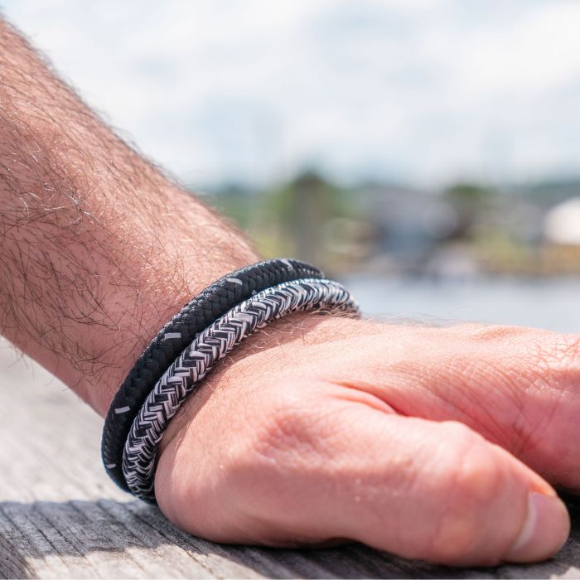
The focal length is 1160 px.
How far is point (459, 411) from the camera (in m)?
0.229
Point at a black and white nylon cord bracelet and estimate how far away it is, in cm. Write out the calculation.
Position in the image: (207, 359)
Opposite edges: (123, 455), (315, 277)
Span in pixels = √((315 − 123)² + (455 − 277)²) = 262 px
True span ≈ 5.8 cm
Distance from the camera = focal length × true span / span in pixels = 1160 × 5.8 / 262 = 25.7 cm
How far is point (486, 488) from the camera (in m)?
0.204
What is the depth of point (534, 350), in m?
0.237
